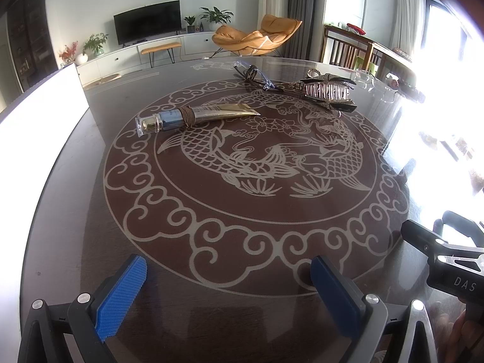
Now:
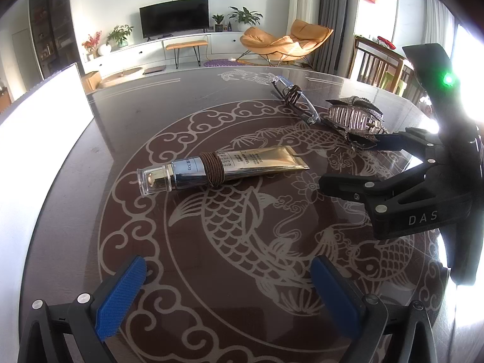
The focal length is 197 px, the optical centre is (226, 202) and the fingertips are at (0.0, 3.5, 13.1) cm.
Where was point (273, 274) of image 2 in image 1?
[234, 171]
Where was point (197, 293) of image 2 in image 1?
[178, 186]
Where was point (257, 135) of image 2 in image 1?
[220, 100]
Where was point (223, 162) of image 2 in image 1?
[194, 110]
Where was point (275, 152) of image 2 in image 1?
[233, 105]
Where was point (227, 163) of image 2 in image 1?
[197, 111]
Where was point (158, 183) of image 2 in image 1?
[149, 127]
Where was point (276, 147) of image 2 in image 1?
[234, 104]
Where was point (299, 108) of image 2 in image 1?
[256, 82]
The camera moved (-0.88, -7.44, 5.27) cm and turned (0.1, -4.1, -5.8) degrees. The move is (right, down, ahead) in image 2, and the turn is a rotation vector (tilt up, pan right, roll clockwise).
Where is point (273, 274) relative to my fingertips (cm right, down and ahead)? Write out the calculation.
Same point in image 1: (234, 171)
Lens distortion: small
With the camera's turn undone = (234, 171) rotated by (-0.1, 4.1, 5.8) degrees = (251, 173)
Disparity in y = 173 − 274 = -101 px
Pixels from centre = 173 − 202 = -29 px
Depth = (focal length × move down − pixels from centre × move ahead) ÷ disparity = (197 × (-7.44) − (-29) × 5.27) ÷ (-101) = (-1465.68 − (-152.83)) ÷ (-101) = -1312.85 ÷ (-101) = 13.0 cm
Right of the camera ≈ 3.3 cm
Down from the camera ≈ 5.1 cm
From the fingertips = (right, down, depth) − fingertips = (3.3, 5.1, 13.0) − (0.0, 3.5, 13.1) = (3.3, 1.6, -0.1) cm
Would the fingertips close on that exact spot? maybe
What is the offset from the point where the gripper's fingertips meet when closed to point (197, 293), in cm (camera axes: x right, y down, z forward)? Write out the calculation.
Same point in image 1: (178, 186)
Lens distortion: too large to triangulate
Depth ≈ 11.5 cm
Right of the camera ≈ -1.9 cm
Down from the camera ≈ 5.8 cm
From the fingertips = (right, down, depth) − fingertips = (-1.9, 5.8, 11.5) − (0.0, 3.5, 13.1) = (-1.9, 2.3, -1.6) cm
Would the fingertips close on that exact spot? no
